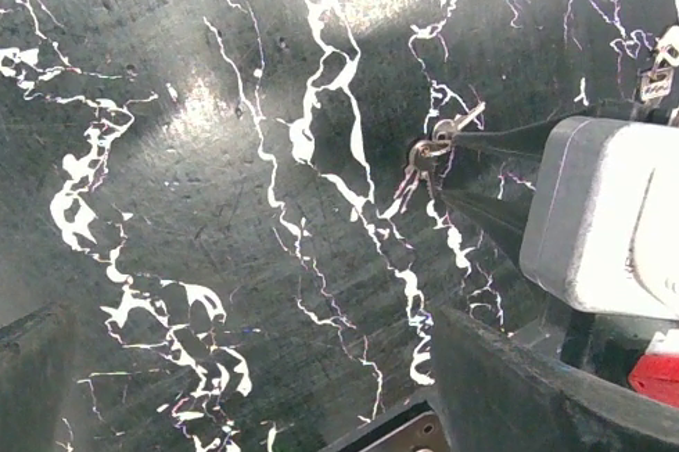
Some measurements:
To line the gripper up with the silver key at (674,47), it needs to move 22.6 centimeters right.
Ignoring sideways offset, the silver key at (674,47) is ahead of the fingertips along the gripper's pointing direction by 20.5 centimeters.
